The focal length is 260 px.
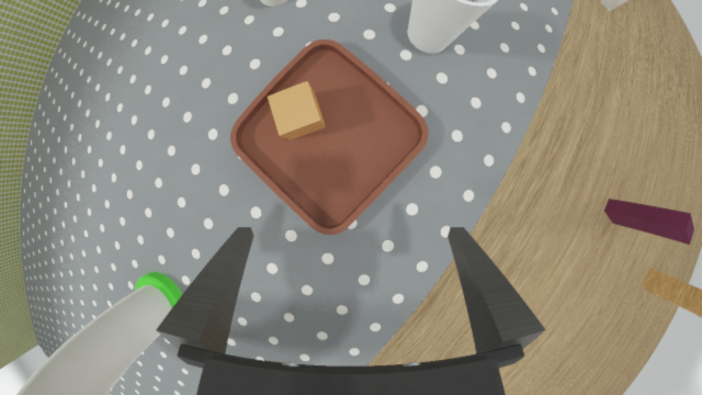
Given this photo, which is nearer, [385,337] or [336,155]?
[336,155]

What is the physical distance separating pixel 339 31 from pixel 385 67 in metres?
0.067

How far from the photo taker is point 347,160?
0.855 ft

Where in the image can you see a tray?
(338, 149)

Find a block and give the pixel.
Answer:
(296,111)

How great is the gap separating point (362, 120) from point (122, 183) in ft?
1.128

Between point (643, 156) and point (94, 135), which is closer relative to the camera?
point (94, 135)

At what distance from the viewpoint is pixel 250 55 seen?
0.829 ft

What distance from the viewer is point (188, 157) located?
267mm

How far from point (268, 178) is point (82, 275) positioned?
468mm

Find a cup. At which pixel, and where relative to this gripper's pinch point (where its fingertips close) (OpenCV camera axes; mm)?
[442, 21], offset (76, -163, 41)

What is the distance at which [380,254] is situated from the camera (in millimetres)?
273

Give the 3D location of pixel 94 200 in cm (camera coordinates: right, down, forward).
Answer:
(-41.3, 0.4, 27.8)

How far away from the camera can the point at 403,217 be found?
0.269 meters

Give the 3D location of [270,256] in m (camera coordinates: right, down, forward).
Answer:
(-0.090, 0.065, 0.277)

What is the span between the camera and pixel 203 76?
25.6 centimetres

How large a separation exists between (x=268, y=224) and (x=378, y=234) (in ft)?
0.392

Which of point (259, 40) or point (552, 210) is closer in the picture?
point (259, 40)

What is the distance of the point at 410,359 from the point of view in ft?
3.935

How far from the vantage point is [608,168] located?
3.468ft
